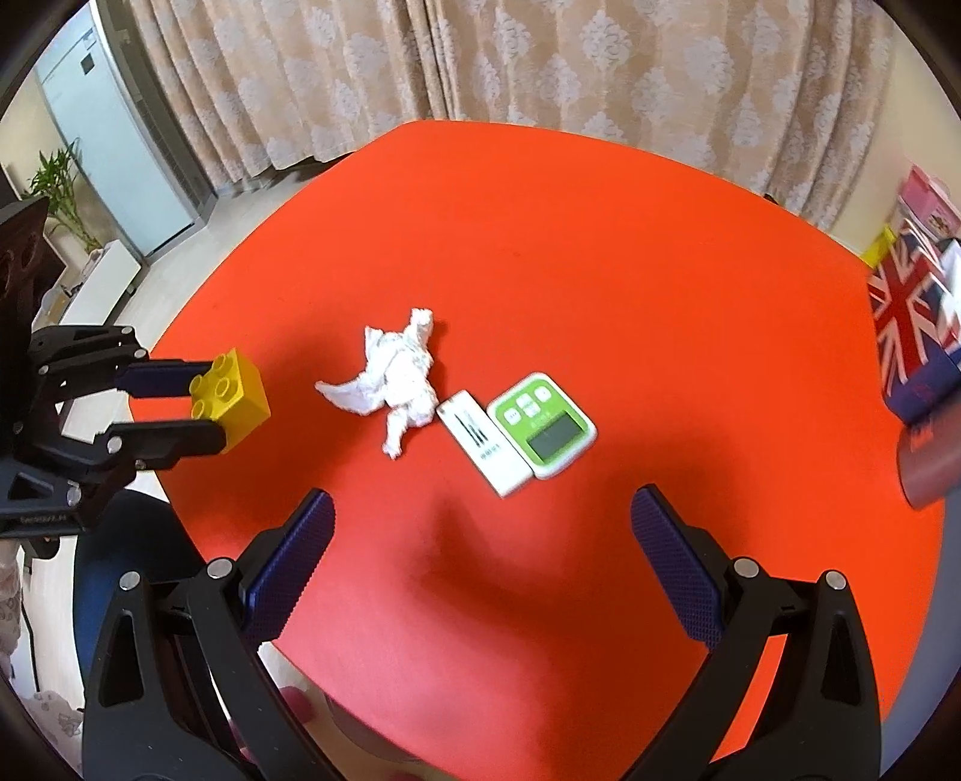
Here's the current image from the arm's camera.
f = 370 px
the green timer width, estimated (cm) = 4
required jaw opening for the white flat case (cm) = 2
